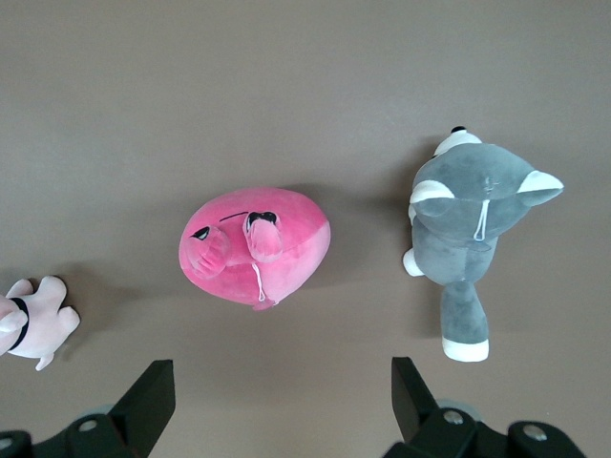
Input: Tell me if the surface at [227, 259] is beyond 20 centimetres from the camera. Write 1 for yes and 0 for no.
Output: 1
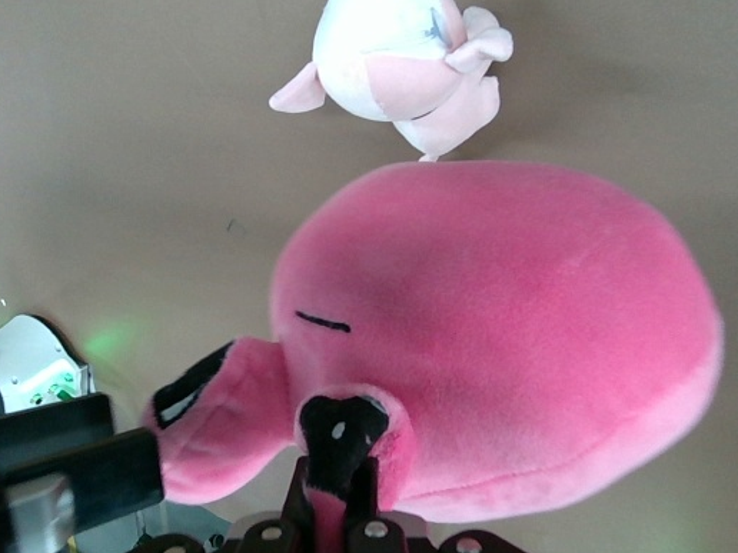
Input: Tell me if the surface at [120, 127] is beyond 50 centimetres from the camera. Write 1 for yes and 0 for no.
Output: 1
